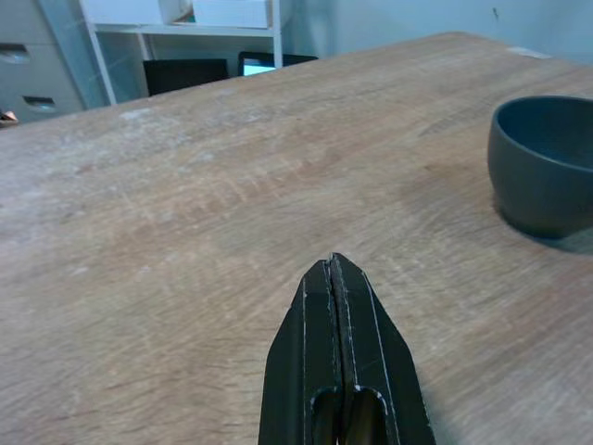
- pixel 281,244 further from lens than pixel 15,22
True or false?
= false
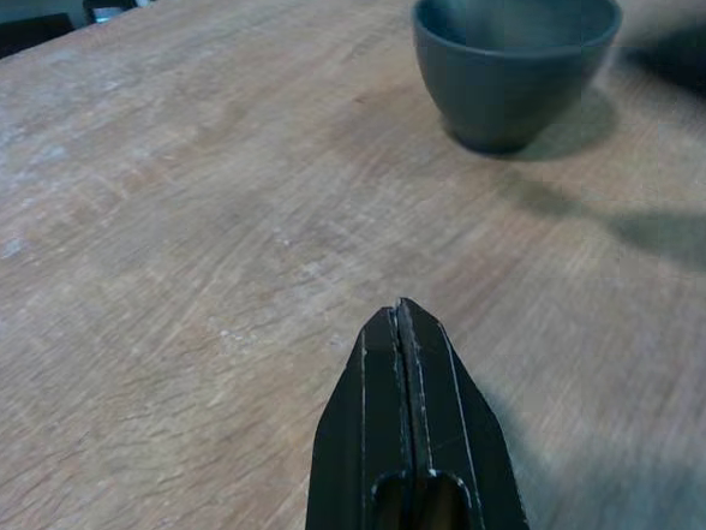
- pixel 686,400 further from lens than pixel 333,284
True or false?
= false
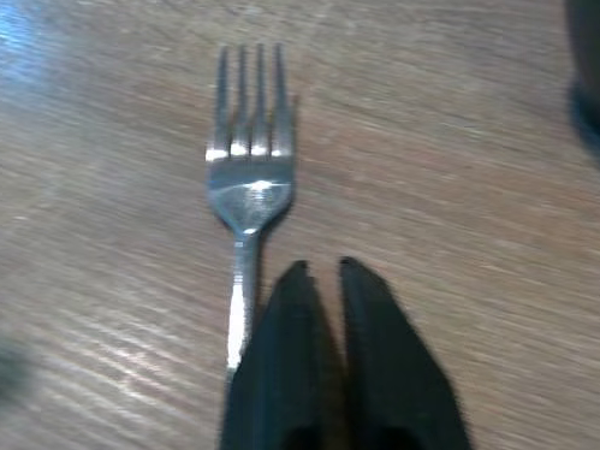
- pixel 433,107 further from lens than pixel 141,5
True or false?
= false
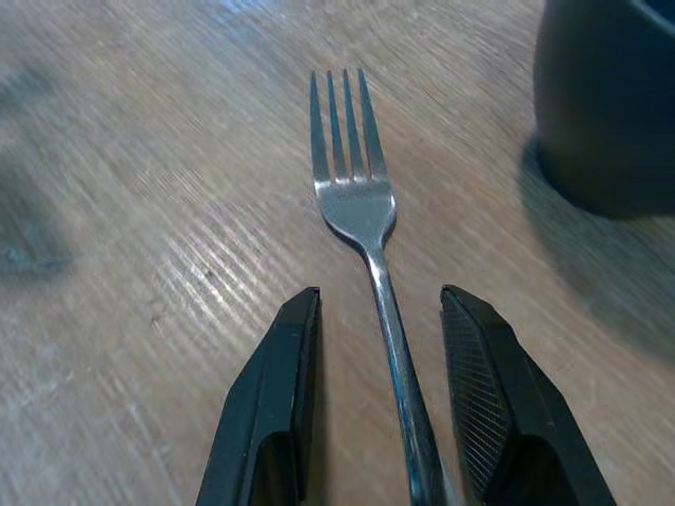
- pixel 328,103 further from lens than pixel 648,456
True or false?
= true
